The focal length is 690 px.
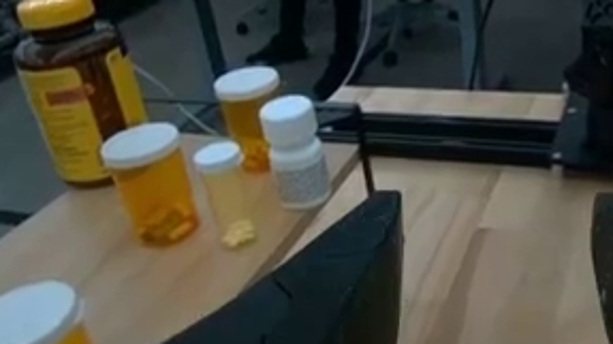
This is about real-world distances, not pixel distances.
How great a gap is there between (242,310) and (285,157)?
0.382 metres

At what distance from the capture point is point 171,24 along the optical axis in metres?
4.297

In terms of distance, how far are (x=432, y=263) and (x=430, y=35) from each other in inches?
119.23

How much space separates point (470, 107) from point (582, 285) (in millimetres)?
371

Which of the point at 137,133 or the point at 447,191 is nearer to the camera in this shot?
the point at 137,133

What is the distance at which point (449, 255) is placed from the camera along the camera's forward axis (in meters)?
0.634

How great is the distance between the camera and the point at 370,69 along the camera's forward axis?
10.743 ft

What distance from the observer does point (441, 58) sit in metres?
3.215

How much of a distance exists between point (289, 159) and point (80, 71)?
0.551ft

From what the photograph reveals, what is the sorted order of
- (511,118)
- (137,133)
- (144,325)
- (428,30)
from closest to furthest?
(144,325), (137,133), (511,118), (428,30)

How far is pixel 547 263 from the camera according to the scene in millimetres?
591

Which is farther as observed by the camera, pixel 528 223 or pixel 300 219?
pixel 528 223

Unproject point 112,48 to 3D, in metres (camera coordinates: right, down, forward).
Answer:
(-0.136, -0.090, 0.525)

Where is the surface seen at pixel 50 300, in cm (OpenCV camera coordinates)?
(-10.3, 5.2, 31.8)

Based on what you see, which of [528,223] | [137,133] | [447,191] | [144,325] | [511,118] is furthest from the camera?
[511,118]

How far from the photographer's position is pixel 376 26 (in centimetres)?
349.4

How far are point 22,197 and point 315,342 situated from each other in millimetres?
3036

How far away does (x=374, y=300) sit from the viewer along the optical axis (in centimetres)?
7.9

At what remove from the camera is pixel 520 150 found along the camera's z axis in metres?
0.744

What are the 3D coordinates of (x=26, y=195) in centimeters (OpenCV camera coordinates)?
(-103.7, 7.9, 290.1)

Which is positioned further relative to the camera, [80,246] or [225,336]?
[80,246]

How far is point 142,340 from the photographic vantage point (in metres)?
0.390
